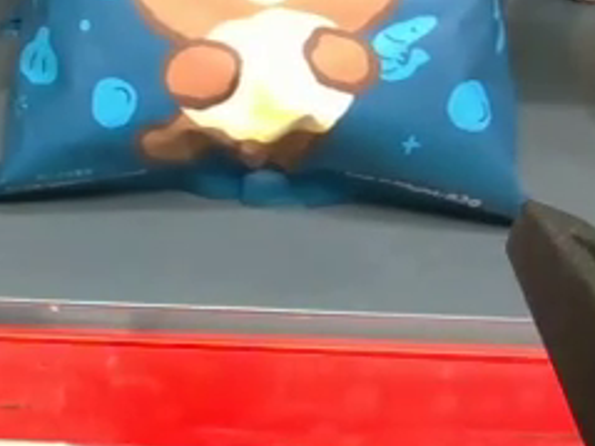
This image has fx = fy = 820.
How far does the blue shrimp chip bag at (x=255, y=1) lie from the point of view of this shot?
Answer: The depth is 245 mm.
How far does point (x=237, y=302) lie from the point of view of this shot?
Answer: The depth is 248 mm.
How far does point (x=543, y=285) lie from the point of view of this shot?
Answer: The depth is 123 mm.
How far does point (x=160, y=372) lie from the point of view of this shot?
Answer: The depth is 242 mm.
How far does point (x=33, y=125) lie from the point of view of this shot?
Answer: The depth is 252 mm.
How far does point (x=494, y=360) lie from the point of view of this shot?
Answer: The depth is 254 mm.
